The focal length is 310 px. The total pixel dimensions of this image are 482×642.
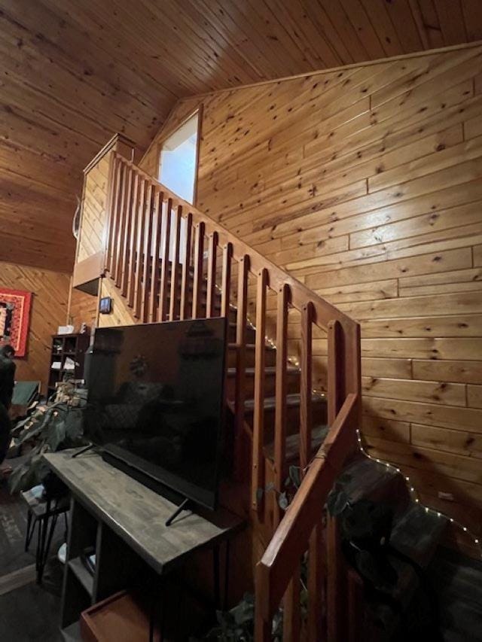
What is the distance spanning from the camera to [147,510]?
52.0 inches

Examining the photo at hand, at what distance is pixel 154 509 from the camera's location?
133 centimetres

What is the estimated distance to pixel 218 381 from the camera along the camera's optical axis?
128 centimetres

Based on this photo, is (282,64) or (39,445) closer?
(39,445)

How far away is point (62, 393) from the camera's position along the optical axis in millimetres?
2463

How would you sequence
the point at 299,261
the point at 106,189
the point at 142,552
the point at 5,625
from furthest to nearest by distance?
the point at 106,189 → the point at 299,261 → the point at 5,625 → the point at 142,552

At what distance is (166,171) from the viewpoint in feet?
15.6

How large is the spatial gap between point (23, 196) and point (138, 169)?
10.3ft

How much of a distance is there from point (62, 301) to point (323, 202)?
5.83 meters

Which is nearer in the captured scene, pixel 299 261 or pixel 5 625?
pixel 5 625

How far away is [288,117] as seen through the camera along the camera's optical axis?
9.56ft

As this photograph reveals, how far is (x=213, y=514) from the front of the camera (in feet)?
4.39

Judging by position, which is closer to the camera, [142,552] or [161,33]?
[142,552]

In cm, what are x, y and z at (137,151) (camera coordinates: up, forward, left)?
(273, 497, 167)

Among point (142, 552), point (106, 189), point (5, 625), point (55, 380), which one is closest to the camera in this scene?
point (142, 552)

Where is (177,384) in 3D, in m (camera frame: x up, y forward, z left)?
(-0.30, 1.48, 0.31)

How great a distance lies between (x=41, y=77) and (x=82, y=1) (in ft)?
3.71

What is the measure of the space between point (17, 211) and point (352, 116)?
501 cm

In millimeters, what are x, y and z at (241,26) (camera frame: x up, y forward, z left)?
(2451, 2564, -3)

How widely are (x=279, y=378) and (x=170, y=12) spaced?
3453 millimetres

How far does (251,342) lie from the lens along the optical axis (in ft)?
8.05

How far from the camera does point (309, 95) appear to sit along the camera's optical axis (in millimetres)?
2748

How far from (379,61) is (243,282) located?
210 centimetres
